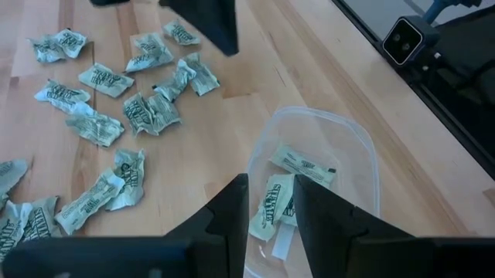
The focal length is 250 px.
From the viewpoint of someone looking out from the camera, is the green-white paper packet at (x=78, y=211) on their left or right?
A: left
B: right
A
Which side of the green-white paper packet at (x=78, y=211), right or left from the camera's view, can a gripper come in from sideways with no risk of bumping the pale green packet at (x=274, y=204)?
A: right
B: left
B
